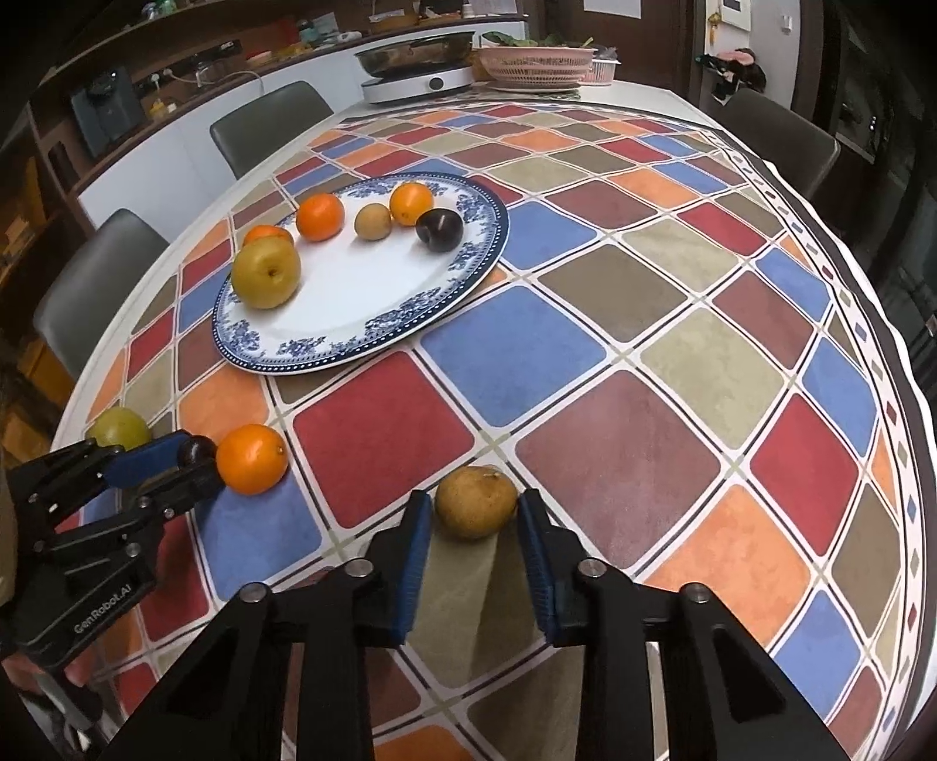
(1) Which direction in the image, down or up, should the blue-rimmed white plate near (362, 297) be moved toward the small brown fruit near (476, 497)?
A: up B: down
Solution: B
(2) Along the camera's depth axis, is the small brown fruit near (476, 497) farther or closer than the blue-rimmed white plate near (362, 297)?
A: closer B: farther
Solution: A
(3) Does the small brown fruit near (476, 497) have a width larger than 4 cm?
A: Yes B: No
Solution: B
